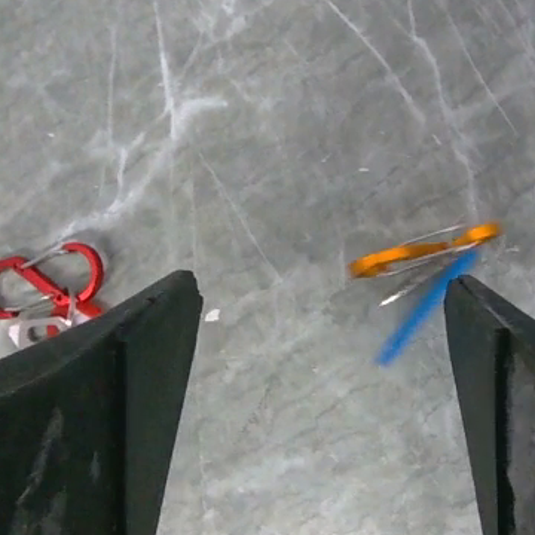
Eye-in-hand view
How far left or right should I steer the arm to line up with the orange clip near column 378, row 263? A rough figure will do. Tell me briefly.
Approximately 15 mm to the right.
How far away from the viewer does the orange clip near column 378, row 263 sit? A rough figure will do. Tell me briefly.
203 mm from the camera.
